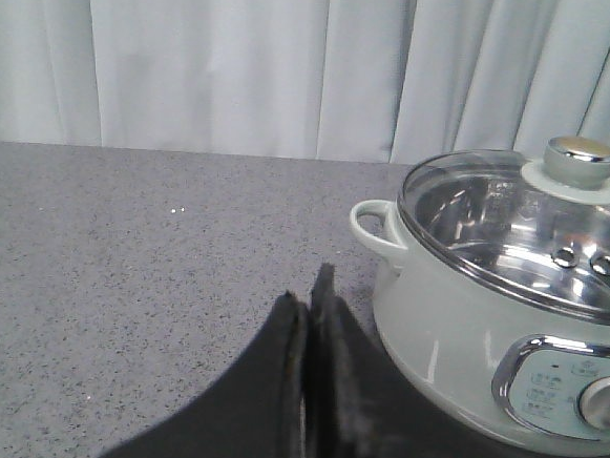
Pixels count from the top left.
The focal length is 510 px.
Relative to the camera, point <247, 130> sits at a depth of 77.0 centimeters.
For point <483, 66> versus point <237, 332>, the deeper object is point <483, 66>.
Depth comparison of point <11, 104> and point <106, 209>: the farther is point <11, 104>.
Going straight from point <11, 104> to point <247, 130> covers 32.6 centimeters.
